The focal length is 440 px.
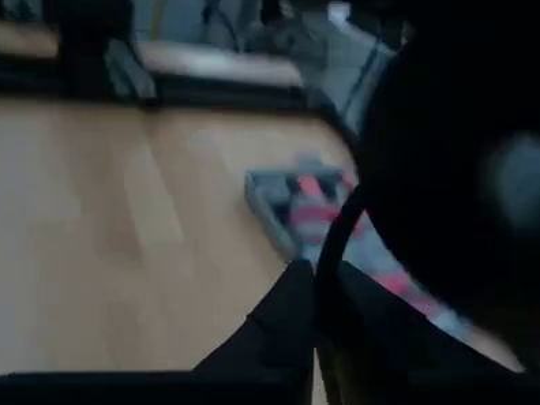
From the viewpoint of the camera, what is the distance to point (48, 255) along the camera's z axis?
1.210 ft

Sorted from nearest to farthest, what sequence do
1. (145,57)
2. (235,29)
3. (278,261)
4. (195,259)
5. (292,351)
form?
(292,351) < (195,259) < (278,261) < (145,57) < (235,29)

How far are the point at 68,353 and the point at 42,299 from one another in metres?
0.051

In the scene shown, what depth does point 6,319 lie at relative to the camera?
318 mm

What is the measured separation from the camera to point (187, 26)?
293.6cm

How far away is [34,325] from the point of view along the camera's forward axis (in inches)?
12.67

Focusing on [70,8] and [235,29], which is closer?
[70,8]

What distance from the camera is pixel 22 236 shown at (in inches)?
14.73

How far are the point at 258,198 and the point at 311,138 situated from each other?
221 mm

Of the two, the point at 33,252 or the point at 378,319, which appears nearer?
the point at 378,319

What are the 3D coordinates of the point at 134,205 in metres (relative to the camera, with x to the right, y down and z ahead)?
(-0.135, 0.003, 0.443)

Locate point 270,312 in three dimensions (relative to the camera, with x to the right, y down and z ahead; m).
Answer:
(0.000, 0.019, 0.075)

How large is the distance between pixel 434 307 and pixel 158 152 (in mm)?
350

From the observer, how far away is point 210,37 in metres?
2.923

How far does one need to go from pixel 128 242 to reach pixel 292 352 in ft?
1.215

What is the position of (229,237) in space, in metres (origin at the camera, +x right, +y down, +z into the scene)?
(-0.041, 0.036, 0.453)

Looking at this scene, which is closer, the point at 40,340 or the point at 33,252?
the point at 40,340

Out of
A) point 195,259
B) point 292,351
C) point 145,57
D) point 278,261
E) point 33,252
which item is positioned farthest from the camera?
point 145,57

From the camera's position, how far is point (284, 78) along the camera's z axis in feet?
2.528

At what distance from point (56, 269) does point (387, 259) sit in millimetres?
325

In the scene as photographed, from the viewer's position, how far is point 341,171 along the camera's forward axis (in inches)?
22.95

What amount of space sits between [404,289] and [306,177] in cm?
17.9

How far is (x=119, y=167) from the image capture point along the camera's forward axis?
478mm
